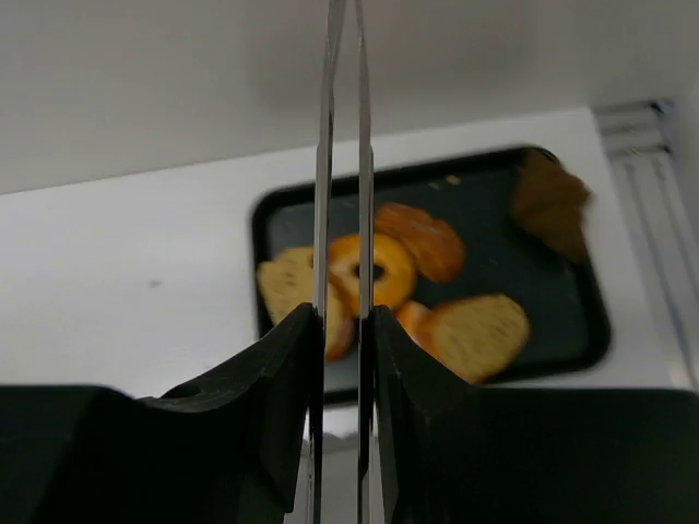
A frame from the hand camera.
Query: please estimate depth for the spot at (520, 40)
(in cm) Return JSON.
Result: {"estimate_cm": 38.9}
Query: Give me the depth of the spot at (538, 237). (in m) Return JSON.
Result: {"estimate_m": 0.431}
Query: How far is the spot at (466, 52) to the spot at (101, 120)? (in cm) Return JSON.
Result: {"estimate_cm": 36.7}
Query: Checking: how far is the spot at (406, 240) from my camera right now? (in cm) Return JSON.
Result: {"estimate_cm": 43.9}
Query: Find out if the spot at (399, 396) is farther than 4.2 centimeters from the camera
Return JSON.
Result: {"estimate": true}
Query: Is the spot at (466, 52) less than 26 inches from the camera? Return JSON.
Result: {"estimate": true}
